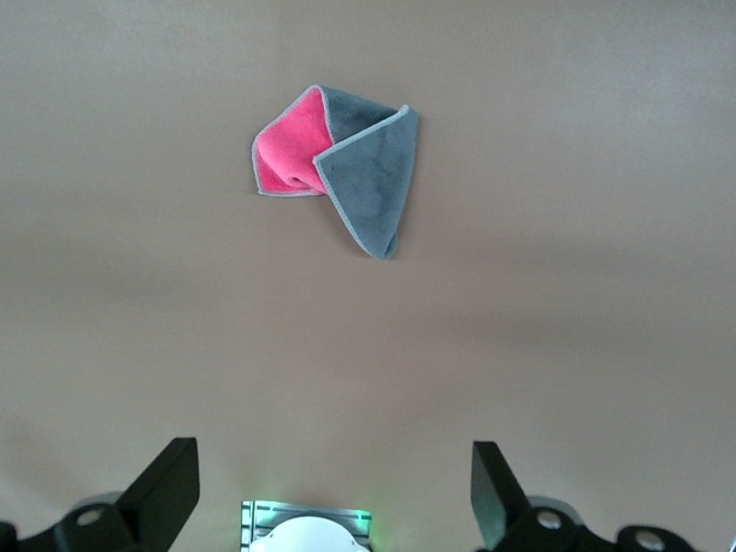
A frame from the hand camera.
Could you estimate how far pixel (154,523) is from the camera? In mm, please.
119 mm.
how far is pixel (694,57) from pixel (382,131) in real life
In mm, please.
344 mm.
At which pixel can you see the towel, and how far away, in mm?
(337,164), 508 mm
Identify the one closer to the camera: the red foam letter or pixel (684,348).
Not visible.
